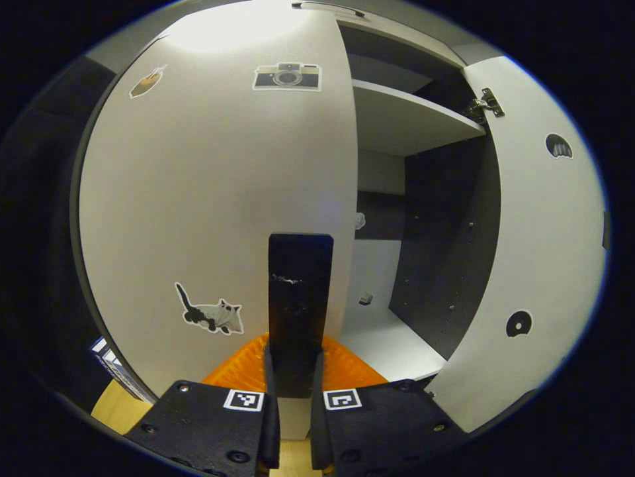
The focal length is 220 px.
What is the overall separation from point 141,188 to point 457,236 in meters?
0.42

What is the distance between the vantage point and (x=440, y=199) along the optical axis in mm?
355

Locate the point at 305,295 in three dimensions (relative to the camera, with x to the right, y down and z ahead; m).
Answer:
(-0.006, 0.032, 0.101)

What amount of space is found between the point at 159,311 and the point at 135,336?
0.188ft

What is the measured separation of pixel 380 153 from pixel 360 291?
0.38 m

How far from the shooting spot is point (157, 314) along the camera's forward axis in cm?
12.5

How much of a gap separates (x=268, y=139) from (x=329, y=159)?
0.145 feet

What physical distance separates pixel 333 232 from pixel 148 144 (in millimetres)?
159

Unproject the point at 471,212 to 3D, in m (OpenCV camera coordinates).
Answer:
(0.251, -0.048, 0.271)

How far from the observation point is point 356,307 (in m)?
0.51

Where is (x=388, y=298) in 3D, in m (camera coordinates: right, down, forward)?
(0.194, 0.179, 0.524)

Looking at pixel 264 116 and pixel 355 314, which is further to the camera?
pixel 355 314

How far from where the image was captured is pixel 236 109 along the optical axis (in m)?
0.12

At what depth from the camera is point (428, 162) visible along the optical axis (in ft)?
1.23

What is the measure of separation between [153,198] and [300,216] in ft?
0.35

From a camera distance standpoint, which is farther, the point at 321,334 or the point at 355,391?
the point at 321,334

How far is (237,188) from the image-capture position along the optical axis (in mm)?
126

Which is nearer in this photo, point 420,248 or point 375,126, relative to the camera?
point 375,126

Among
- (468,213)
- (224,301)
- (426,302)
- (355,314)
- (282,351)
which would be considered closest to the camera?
(282,351)

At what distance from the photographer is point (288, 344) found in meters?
0.10

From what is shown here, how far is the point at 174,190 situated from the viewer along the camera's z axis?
117mm

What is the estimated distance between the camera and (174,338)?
13.2 cm

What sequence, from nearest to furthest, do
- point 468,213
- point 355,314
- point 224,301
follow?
point 224,301 < point 468,213 < point 355,314
